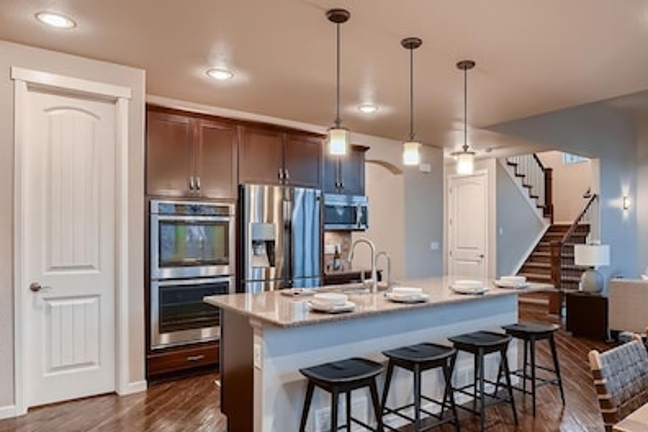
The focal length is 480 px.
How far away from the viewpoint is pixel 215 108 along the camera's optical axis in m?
5.15

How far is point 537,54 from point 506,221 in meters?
5.53

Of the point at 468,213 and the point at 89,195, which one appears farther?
the point at 468,213

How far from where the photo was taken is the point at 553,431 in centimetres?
310

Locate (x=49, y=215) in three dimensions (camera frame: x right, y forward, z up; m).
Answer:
(-1.98, 3.67, 0.00)

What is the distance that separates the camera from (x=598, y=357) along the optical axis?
168cm

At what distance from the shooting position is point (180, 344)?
4.28 metres

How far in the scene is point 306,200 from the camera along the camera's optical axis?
509 cm

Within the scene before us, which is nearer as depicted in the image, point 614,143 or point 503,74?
point 503,74

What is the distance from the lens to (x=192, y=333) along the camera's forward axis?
4.35 metres

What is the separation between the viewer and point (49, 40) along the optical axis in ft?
11.3

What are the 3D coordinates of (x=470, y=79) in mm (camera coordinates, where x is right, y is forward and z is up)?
(1208, 3948, 1111)

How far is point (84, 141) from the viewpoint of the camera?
3833 millimetres

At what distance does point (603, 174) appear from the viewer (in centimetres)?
759

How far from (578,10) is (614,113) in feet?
20.4

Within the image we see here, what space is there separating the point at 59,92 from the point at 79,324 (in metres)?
1.72

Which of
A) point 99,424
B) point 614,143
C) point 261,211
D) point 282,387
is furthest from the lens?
point 614,143

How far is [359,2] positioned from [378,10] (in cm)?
14

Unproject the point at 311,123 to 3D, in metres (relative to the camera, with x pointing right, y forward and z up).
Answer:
(-0.12, 5.72, 1.06)

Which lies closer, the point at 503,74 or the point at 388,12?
the point at 388,12

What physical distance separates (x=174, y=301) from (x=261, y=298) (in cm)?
140

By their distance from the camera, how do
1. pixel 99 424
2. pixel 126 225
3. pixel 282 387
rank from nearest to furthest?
pixel 282 387, pixel 99 424, pixel 126 225

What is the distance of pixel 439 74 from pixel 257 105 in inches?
76.1
